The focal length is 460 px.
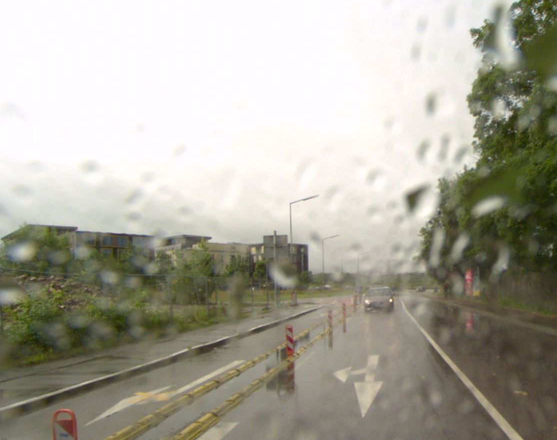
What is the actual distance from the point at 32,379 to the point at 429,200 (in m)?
41.3

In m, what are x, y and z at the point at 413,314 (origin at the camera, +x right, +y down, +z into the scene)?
(7.48, 5.06, 23.61)

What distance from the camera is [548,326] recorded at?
1391cm

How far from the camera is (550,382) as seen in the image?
21.7 ft

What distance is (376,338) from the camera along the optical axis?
13.9m

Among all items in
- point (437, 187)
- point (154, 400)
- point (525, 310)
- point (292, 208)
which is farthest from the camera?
point (437, 187)

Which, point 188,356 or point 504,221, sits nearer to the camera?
point 188,356

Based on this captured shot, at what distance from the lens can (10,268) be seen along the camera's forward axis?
54.0 meters

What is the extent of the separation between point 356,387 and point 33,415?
4652mm

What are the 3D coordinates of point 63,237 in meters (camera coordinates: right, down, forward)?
(-22.68, 2.51, 58.20)

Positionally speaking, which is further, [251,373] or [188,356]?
[188,356]

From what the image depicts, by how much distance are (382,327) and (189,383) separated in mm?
10465

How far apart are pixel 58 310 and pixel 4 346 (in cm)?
175

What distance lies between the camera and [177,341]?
1524 cm

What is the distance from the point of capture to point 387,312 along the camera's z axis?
25.6 meters

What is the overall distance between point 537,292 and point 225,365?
1803cm

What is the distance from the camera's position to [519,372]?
7557 mm

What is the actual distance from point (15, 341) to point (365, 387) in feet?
26.3

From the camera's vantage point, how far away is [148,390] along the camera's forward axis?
8.47 metres

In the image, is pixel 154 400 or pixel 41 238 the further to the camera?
pixel 41 238

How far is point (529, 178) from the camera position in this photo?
14077 millimetres

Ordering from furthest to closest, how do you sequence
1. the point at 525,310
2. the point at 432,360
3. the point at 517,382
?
the point at 525,310, the point at 432,360, the point at 517,382

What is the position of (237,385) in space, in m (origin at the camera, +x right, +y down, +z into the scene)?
(-0.66, 2.90, 8.06)
